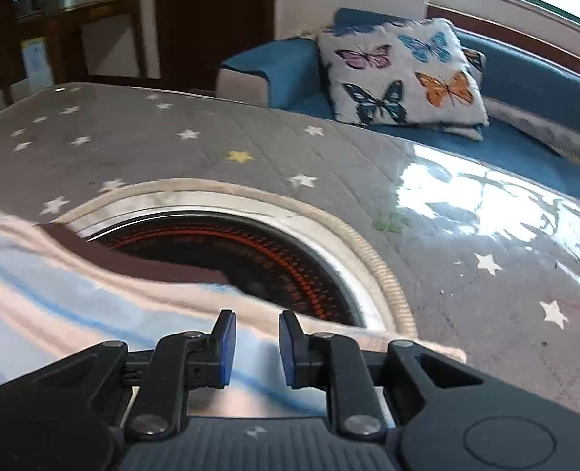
Subtracting the depth of the surface at [71, 129] from that of the surface at [360, 93] gives 81.0cm.
Depth comparison of the surface at [99, 438] and the surface at [102, 185]: the farther is the surface at [102, 185].
Looking through the camera, the surface at [536, 349] is about 19.6cm away.
The surface at [490, 66] sits 128.6cm from the camera.
The camera is separated from the surface at [399, 110] by 120.1cm.
Between the surface at [99, 438] and the surface at [102, 185], the distance is 31.1cm.
The direct distance between the surface at [399, 110] and the surface at [360, 93] works out to 15.3cm.
A straight line from the surface at [490, 66] to the surface at [71, 129] would be 159.1cm long.
